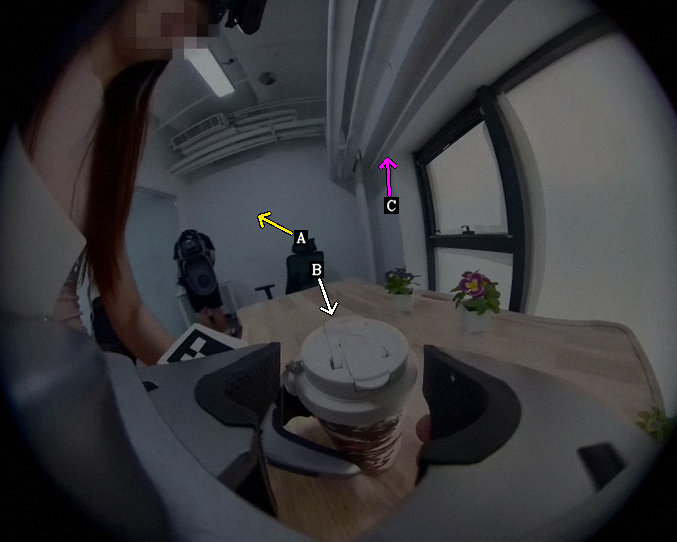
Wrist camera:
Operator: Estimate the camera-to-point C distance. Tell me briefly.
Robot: 4.5 ft from the camera.
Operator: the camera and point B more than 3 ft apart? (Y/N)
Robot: N
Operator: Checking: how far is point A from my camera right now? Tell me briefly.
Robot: Its depth is about 7.4 ft.
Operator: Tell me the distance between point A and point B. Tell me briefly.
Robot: The distance is about 7.6 ft.
